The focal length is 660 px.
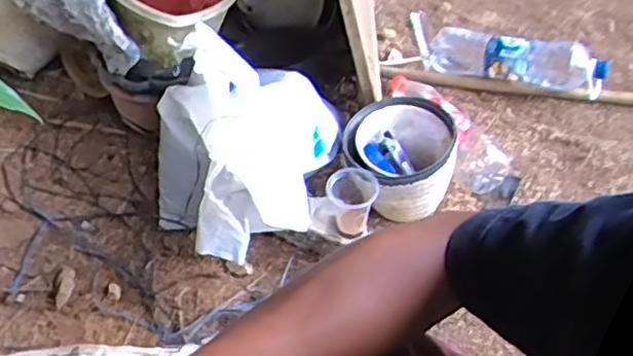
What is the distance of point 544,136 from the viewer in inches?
47.11

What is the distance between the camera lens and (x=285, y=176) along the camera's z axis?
969 millimetres

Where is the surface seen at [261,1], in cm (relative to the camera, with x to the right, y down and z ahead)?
(-11.1, -35.6, 134.2)

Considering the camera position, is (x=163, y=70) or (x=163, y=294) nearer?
(x=163, y=294)

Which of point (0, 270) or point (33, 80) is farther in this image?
point (33, 80)

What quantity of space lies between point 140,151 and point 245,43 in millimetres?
323

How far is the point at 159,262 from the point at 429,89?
0.577m

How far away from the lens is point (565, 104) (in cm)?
123.1

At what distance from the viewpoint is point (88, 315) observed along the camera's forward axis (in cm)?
102.9

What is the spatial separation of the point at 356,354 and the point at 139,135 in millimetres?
985

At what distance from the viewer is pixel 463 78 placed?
1.309 metres

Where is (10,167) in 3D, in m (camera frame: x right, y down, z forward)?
(-0.581, -0.020, 1.261)

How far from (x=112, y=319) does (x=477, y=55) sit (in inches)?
32.54

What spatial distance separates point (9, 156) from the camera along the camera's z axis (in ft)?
4.203

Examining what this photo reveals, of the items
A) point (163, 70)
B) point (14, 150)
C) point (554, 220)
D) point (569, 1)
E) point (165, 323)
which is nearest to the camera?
point (554, 220)

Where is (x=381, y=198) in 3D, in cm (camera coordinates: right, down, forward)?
(9.8, 3.0, 99.5)

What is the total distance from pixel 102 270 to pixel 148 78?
13.14 inches

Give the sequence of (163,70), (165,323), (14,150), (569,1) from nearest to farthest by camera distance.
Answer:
(165,323) < (163,70) < (14,150) < (569,1)

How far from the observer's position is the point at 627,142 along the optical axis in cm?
115.6

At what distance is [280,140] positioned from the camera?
3.211 ft

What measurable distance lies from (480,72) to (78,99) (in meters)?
0.829

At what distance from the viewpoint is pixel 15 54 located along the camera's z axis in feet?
4.494
